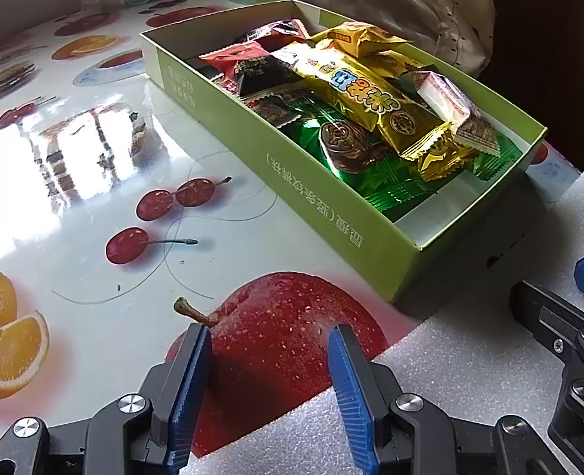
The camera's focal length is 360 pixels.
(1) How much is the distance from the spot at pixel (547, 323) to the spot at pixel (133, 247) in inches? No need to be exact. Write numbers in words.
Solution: Seven inches.
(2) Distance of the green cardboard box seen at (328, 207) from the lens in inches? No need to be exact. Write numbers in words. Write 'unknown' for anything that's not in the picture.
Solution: Six inches.
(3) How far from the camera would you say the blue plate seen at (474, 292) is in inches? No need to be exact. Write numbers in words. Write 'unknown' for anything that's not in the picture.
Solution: unknown
